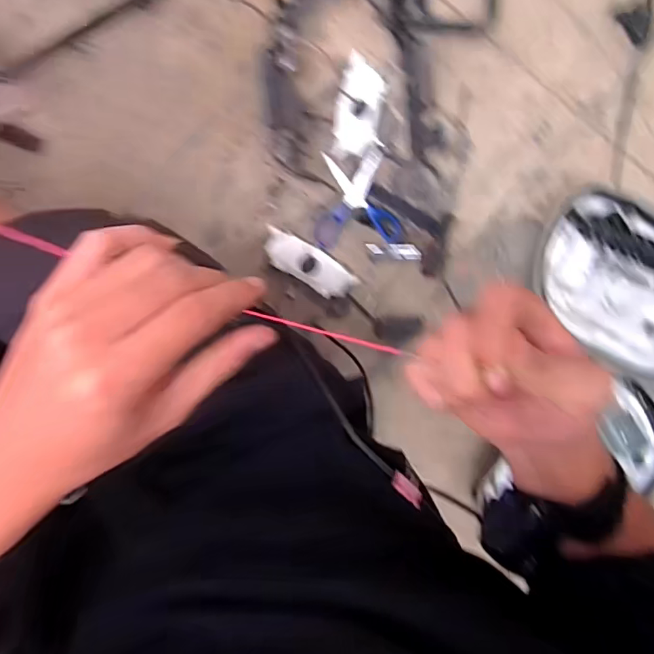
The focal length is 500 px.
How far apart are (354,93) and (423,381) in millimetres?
585

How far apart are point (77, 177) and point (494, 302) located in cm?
67.6

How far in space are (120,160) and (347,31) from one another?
38.2 cm

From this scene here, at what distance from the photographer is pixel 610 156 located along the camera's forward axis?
0.774m

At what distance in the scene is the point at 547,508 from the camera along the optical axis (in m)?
0.317

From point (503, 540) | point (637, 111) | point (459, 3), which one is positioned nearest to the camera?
point (503, 540)

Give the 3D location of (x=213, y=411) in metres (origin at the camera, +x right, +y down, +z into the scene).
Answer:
(-0.085, 0.063, 0.405)

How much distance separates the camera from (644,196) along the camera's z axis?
80.8 cm

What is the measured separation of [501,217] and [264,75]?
418mm

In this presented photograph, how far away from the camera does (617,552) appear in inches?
12.54

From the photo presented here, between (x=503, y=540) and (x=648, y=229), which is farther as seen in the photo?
(x=648, y=229)

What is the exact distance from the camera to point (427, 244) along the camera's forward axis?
2.519ft

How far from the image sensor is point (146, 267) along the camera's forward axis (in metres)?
0.235

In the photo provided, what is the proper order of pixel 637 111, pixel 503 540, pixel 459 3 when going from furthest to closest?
pixel 637 111
pixel 459 3
pixel 503 540

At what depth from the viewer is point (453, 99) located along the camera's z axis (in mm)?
740

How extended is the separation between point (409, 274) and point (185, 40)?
47.2cm

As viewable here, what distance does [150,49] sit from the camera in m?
0.693

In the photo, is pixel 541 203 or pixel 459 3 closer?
pixel 459 3

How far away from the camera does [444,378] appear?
0.794 feet

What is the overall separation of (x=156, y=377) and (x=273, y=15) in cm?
61.1

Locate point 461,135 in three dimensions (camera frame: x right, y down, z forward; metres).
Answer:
(0.213, -0.304, 0.760)

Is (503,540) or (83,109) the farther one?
(83,109)

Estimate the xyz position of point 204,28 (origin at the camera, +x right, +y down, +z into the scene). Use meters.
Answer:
(-0.174, -0.429, 0.703)
